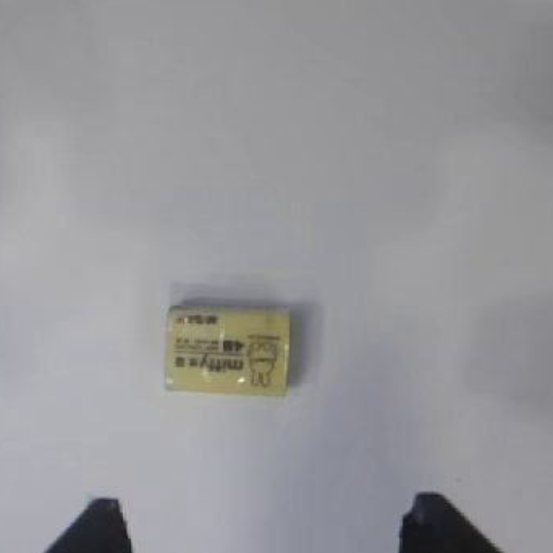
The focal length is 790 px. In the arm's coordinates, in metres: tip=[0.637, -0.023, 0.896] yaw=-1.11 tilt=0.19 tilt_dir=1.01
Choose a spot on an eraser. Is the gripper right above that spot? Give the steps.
Eraser: pixel (228, 350)
Where the gripper would land: (287, 365)
Gap right in the picture ~ -0.015 m
Gap up in the picture ~ 0.004 m
Picture right, in the arm's axes = (cos(yaw), sin(yaw)) = (cos(-1.11), sin(-1.11)) = (0.445, -0.896)
Picture up, in the arm's axes = (-sin(yaw), cos(yaw)) = (0.896, 0.445)
Move = gap right * picture right + gap up * picture up = -0.015 * (0.445, -0.896) + 0.004 * (0.896, 0.445) = (-0.003, 0.015) m
New position = tip + move = (0.637, -0.023) + (-0.003, 0.015) = (0.634, -0.008) m
Length of the move = sqrt((-0.003)**2 + 0.015**2) = 0.015 m
Lined up (within 0.02 m)? 0.015 < 0.02, so yes
